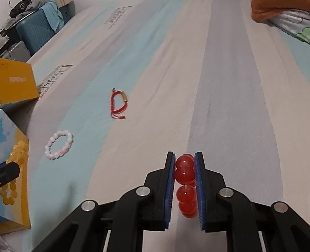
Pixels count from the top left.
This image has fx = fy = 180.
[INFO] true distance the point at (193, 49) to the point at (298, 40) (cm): 44
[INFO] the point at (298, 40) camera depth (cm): 45
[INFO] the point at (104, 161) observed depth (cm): 29
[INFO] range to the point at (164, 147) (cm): 29
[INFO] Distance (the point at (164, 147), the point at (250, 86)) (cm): 23
